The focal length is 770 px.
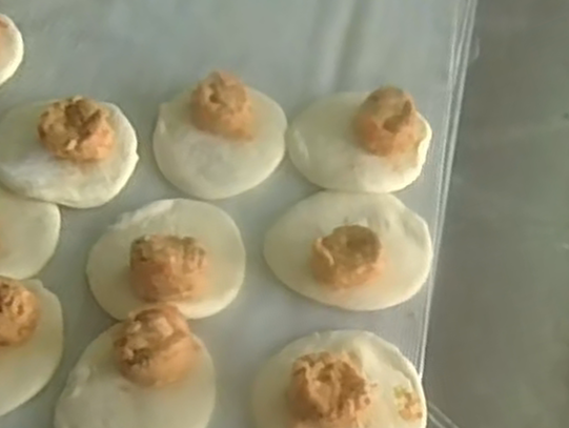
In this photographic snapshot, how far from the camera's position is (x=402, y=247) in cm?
45.4

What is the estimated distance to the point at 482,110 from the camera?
64.1 centimetres

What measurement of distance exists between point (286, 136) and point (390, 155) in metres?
0.068

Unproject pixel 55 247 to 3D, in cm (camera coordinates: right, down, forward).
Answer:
(-13.2, 2.0, 45.5)

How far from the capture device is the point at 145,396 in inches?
15.85

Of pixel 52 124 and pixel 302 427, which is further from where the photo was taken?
pixel 52 124

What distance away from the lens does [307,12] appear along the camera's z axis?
0.567 metres

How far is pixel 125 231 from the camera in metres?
0.459

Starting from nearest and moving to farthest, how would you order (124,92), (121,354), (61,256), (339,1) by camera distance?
(121,354)
(61,256)
(124,92)
(339,1)

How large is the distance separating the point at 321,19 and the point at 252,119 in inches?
4.55

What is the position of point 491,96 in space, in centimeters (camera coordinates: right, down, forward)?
(17.5, -9.9, 64.6)

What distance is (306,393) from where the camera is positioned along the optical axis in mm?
380

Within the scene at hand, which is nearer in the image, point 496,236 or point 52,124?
point 52,124

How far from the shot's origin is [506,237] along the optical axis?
57.5 centimetres

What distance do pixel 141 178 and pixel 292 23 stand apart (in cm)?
16.6

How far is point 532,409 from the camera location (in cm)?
50.8

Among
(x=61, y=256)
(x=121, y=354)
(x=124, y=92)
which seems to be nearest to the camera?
(x=121, y=354)

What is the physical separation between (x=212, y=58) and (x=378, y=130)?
5.29 inches

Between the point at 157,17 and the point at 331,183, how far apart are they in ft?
0.613

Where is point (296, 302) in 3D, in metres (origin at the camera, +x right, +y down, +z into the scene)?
(0.007, 0.051, 0.440)

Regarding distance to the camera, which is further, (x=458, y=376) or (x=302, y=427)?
(x=458, y=376)

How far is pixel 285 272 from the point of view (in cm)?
44.8

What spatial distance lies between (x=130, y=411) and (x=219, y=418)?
46mm
